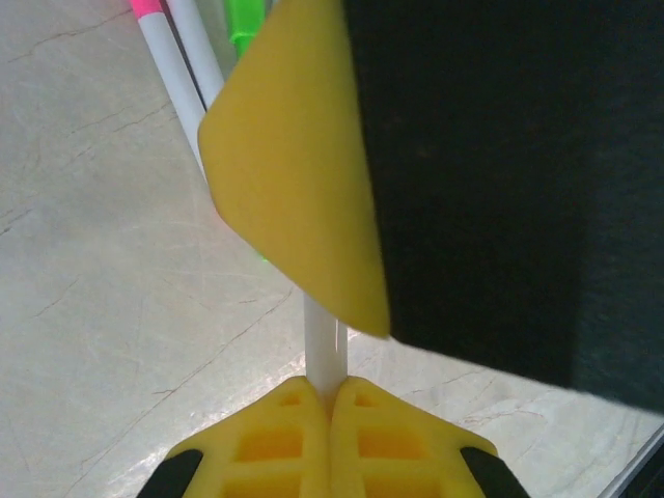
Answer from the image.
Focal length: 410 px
What depth does the camera see the point at (548, 404) at? Roughly 267 millimetres from the viewpoint.
the point at (259, 339) further than 69 millimetres from cam
(Y/N) Y
How far is the point at (548, 404) located from the point at (93, 123)? 298 millimetres
Tell me how far into the scene the point at (329, 429) sits, measured from the camera. The depth is 68 millimetres.
